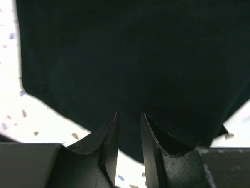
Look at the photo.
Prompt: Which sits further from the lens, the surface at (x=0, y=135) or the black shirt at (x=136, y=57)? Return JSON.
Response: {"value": "surface at (x=0, y=135)"}

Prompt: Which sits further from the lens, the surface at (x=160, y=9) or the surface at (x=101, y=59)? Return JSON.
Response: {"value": "surface at (x=101, y=59)"}

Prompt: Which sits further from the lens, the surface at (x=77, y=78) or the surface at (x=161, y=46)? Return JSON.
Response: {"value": "surface at (x=77, y=78)"}

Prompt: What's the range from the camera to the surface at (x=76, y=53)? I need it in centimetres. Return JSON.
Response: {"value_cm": 20.2}

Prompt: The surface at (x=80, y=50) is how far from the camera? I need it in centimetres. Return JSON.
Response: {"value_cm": 19.7}

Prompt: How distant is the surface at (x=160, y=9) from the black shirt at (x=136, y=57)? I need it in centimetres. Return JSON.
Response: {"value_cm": 5.0}

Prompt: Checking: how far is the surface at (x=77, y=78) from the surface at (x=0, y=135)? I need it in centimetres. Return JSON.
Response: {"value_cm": 34.4}

